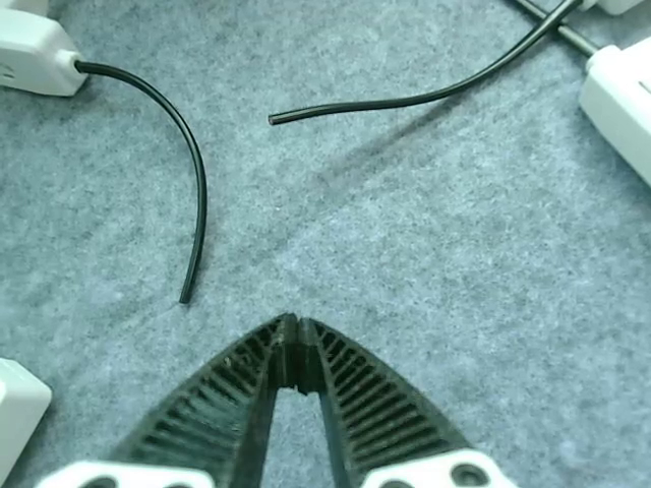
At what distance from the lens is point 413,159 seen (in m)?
0.18

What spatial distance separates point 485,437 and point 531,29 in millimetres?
162

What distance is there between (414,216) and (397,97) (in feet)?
0.19

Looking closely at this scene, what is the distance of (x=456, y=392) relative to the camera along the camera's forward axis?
0.15 meters

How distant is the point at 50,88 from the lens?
0.23 meters

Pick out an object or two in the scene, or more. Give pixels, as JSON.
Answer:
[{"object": "curved cord", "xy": [198, 183]}]

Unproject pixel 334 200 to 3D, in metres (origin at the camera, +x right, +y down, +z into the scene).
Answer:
(-0.002, -0.017, 0.181)

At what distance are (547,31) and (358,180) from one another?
98 millimetres

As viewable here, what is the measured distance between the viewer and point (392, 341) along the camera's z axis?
0.527ft

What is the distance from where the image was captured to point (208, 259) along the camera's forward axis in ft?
0.61

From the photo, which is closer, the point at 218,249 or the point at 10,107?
the point at 218,249

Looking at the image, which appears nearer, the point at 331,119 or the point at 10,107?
the point at 331,119

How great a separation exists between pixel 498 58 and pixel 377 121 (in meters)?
0.06

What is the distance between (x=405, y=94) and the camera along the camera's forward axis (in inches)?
7.73

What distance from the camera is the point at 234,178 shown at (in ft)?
0.65

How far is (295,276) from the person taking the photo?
174mm

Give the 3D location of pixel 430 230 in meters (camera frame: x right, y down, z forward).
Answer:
(0.034, -0.005, 0.172)
